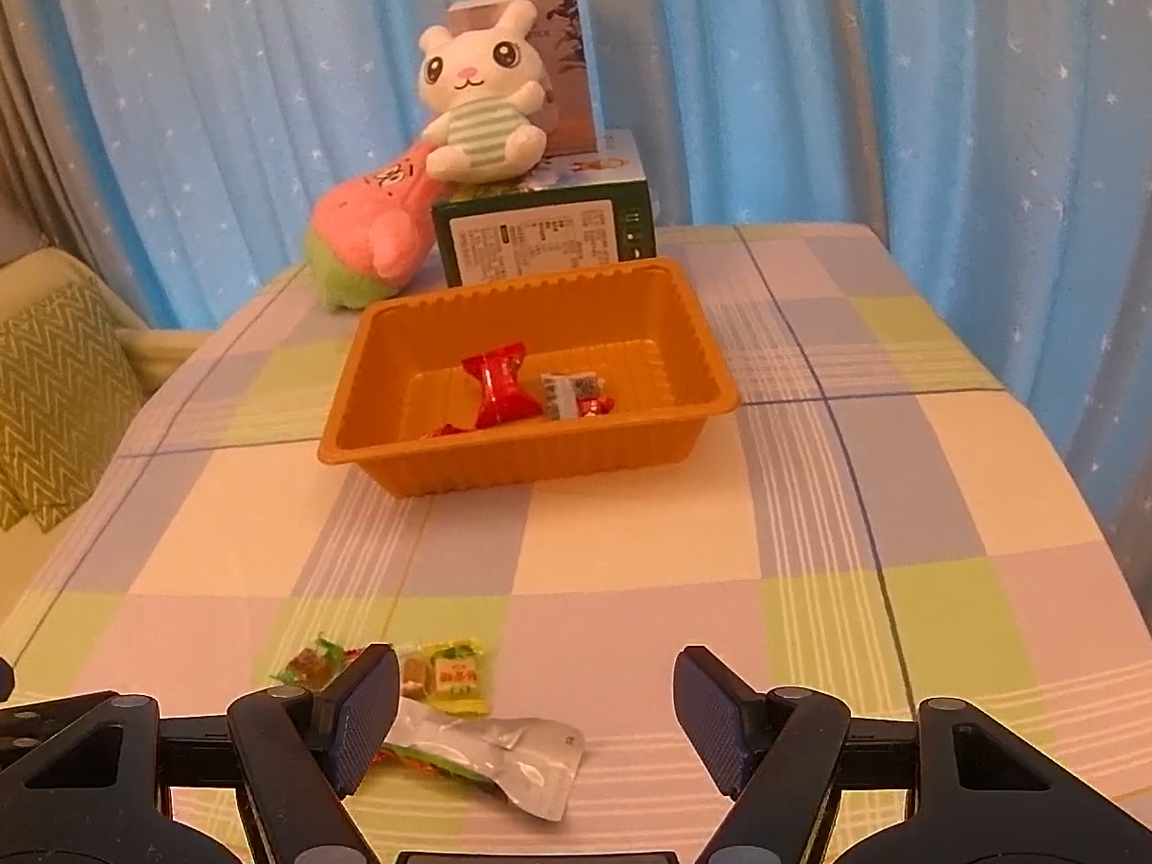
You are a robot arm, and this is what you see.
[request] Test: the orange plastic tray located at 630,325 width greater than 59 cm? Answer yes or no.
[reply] No
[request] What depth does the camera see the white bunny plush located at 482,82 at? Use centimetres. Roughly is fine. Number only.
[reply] 58
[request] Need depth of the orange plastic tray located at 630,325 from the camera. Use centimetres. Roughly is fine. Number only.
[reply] 59
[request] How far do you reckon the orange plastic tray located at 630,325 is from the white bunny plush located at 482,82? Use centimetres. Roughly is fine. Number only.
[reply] 27
